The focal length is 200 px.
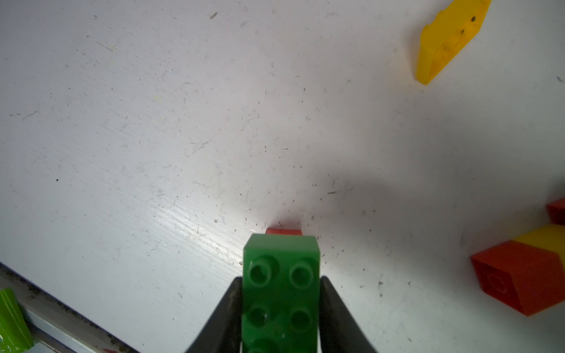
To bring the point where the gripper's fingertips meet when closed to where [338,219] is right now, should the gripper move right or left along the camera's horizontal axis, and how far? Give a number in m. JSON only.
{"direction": "right", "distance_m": 0.051}

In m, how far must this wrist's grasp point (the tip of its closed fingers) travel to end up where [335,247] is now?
0.098

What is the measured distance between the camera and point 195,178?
18.2 centimetres

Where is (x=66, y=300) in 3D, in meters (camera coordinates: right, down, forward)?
(-0.197, 0.108, 0.182)

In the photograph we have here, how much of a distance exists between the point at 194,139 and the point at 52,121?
135 mm

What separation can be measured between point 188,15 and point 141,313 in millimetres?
260

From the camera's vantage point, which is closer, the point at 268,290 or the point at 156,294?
the point at 268,290

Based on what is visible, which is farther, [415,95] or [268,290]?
[415,95]

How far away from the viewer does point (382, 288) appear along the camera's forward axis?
0.584 feet

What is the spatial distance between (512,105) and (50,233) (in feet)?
1.434

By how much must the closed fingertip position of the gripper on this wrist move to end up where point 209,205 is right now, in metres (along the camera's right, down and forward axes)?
(-0.066, -0.024, 0.086)

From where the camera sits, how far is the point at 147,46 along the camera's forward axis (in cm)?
18.5

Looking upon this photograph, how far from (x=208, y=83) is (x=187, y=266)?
0.158 m

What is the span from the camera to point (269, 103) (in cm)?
18.2

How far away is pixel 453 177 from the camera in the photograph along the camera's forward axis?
0.586 feet

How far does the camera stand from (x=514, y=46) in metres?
0.179

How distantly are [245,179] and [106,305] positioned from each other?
16.7 cm

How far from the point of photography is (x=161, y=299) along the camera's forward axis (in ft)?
0.593

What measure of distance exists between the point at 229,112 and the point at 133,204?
11.9 cm

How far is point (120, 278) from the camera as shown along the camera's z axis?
0.182 m

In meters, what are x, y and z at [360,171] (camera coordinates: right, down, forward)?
(0.072, -0.002, 0.180)

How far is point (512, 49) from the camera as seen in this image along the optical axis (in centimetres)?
17.9

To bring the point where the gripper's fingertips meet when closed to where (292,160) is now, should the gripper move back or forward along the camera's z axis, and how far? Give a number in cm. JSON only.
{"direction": "forward", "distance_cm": 8.6}

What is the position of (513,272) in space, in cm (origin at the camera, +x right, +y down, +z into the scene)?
(17.2, 6.7, 14.6)

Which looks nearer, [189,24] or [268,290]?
[268,290]
